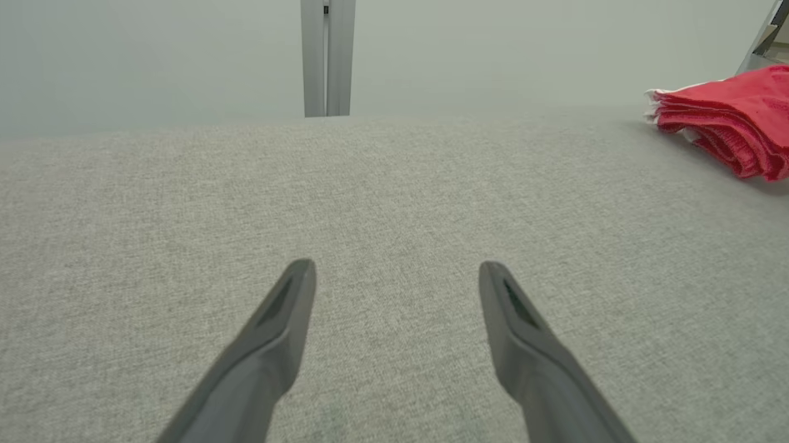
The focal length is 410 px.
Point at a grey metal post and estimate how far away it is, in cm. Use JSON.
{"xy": [327, 41], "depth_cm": 59.5}
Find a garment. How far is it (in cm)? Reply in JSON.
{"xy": [776, 119], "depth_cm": 30.6}
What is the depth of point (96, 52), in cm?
49.8
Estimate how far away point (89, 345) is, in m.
0.149
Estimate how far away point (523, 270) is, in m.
0.203
